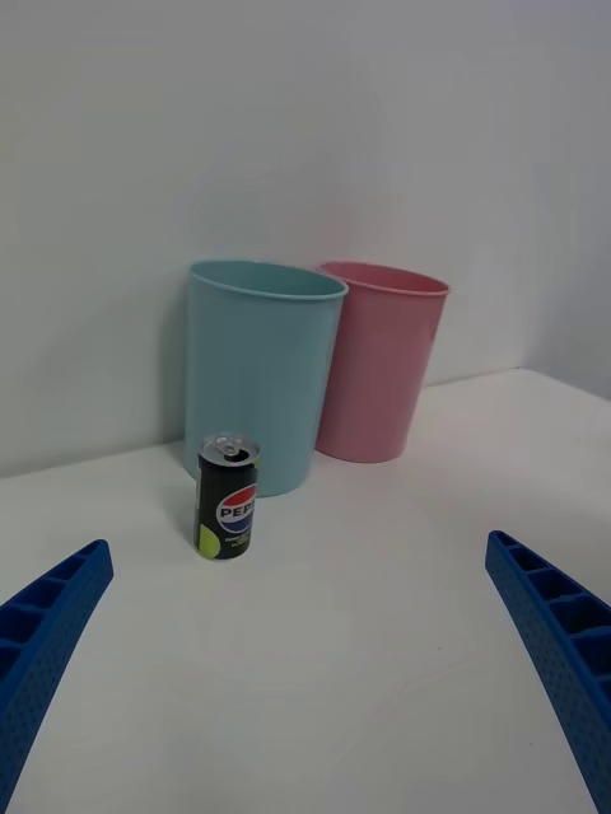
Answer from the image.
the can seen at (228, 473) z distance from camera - 40.4 centimeters
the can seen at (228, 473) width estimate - 5.1 centimeters
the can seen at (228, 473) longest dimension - 11.0 centimeters
